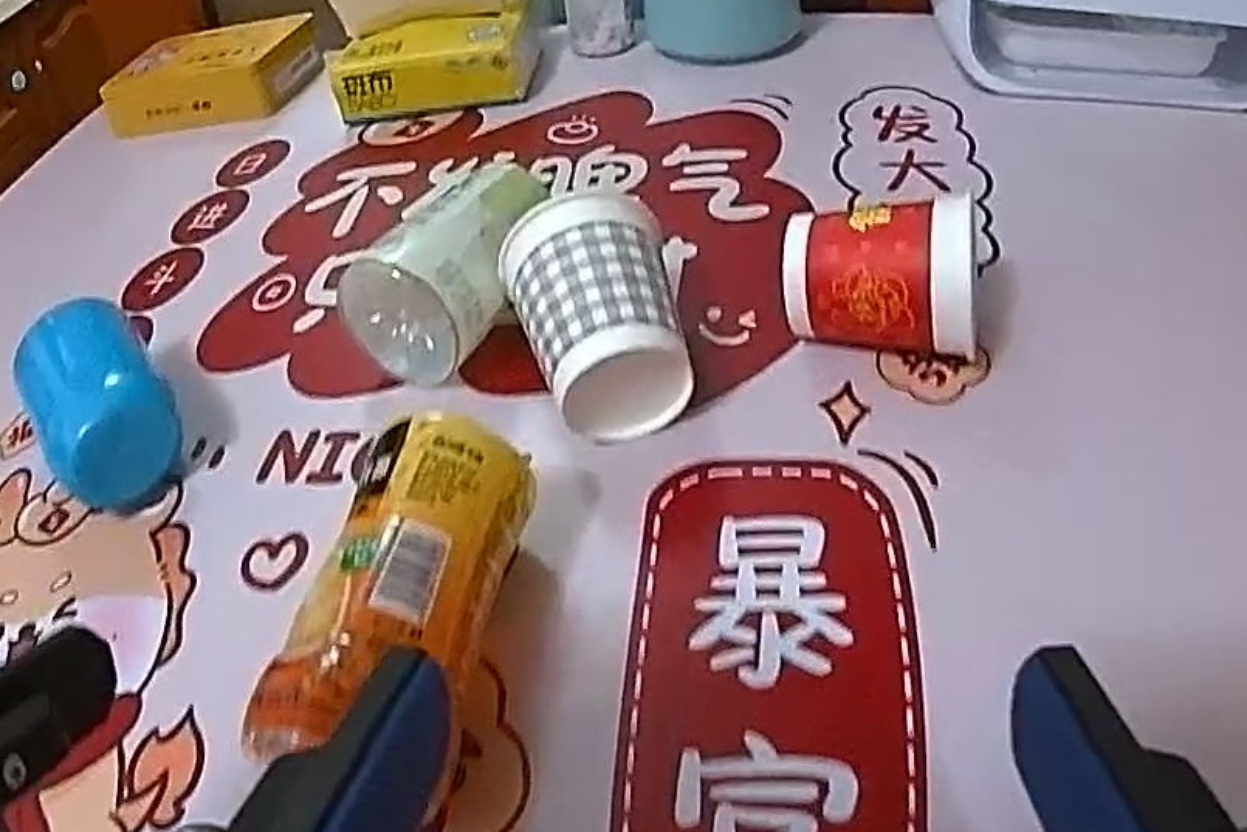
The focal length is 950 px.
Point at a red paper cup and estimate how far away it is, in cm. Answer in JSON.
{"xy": [883, 275], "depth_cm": 36.7}
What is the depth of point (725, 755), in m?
0.278
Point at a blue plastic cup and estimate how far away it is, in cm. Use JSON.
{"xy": [96, 403], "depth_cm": 33.5}
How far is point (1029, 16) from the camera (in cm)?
53.9
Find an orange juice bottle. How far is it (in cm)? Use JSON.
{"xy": [403, 581], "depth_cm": 26.1}
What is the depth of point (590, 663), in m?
0.305
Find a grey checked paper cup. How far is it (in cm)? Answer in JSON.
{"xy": [597, 310], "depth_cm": 34.9}
